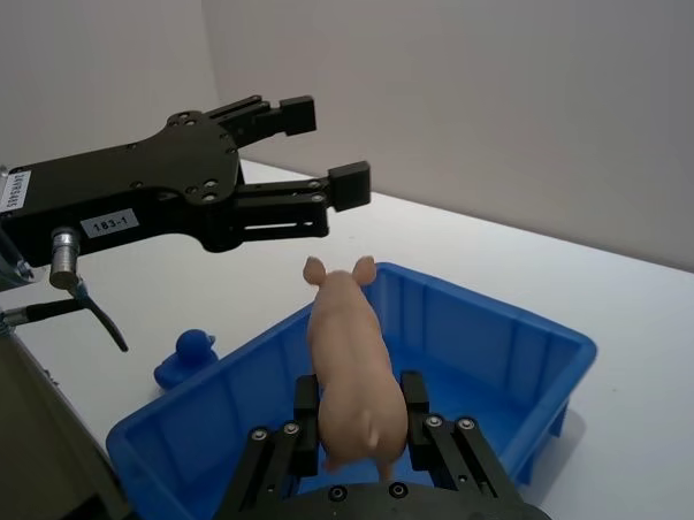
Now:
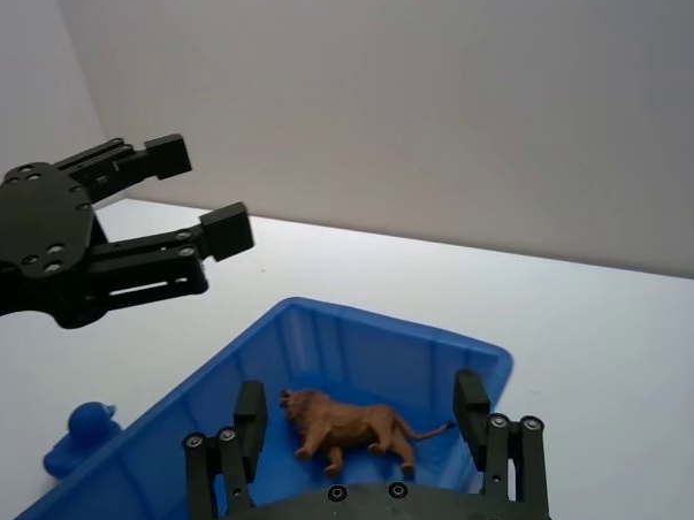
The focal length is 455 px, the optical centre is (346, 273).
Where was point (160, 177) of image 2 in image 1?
[288, 134]
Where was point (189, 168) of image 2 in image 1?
[313, 128]
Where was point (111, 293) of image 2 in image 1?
[246, 228]
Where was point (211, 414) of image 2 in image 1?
[301, 359]
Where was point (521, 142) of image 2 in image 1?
[638, 135]
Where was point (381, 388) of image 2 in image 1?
[457, 360]
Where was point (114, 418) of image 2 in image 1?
[213, 347]
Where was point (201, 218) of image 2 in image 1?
[329, 171]
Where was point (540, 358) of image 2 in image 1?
[624, 358]
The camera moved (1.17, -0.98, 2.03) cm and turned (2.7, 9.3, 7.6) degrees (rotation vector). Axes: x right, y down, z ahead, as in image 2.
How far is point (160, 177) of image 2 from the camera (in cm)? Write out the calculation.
Match in image 1: (288, 134)
Lens distortion: small
With the camera's turn undone = (288, 134) rotated by (-2.7, -9.3, -7.6) degrees = (195, 166)
Disparity in x = 195 − 160 = 35 px
Pixels from centre = 195 − 346 = -151 px
Depth = (focal length × move right − pixels from centre × move ahead) ÷ disparity = (455 × 1.17 − (-151) × 2.03) ÷ 35 = (532.35 − (-306.53)) ÷ 35 = 838.88 ÷ 35 = 24.0 cm
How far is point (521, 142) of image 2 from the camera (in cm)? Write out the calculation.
Match in image 1: (638, 135)
Lens distortion: small
With the camera's turn undone = (638, 135) rotated by (-2.7, -9.3, -7.6) degrees = (523, 139)
Disparity in y = 139 − 142 = -3 px, too small to triangulate
Depth by eye ≈ 47.7 cm
